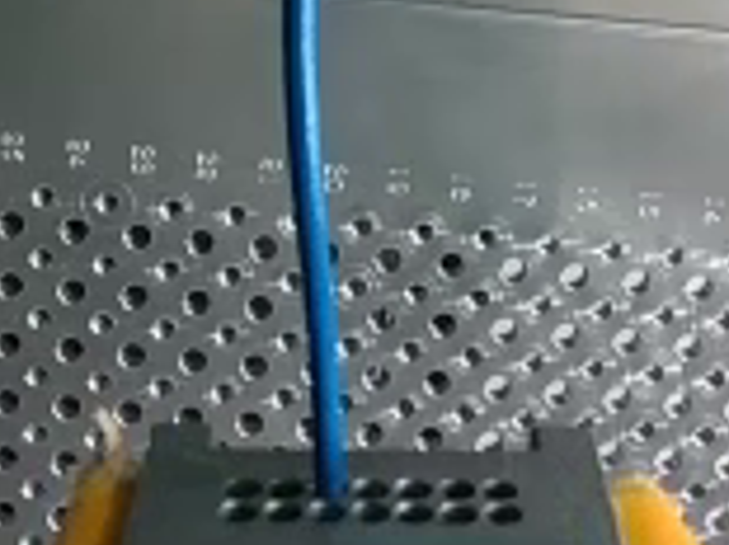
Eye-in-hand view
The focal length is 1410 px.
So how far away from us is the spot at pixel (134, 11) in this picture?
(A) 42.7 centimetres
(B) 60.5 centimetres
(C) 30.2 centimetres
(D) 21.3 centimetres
(A)
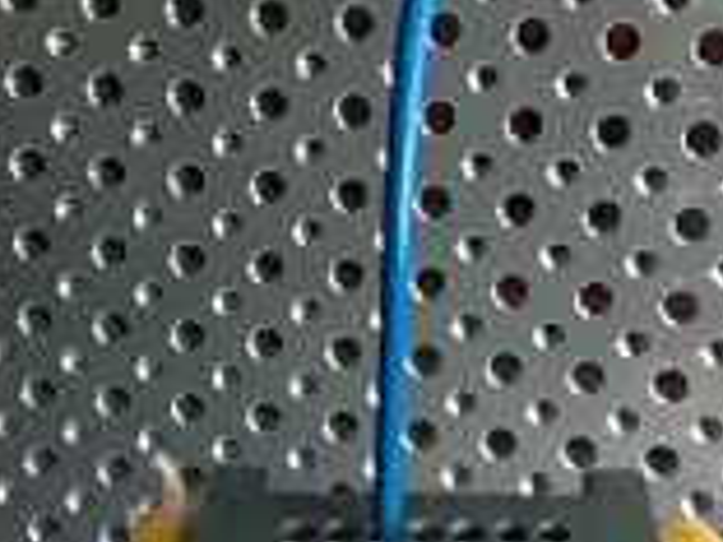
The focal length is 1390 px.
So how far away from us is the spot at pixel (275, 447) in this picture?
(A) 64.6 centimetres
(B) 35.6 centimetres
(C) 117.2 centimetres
(B)
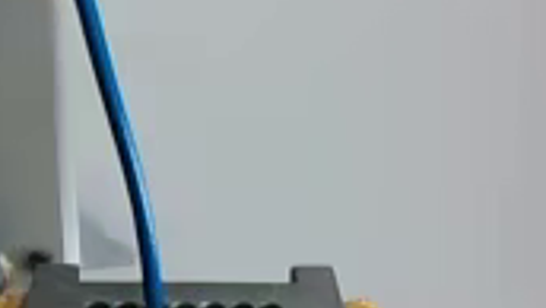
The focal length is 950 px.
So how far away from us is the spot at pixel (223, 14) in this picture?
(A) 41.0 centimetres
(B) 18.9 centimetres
(A)
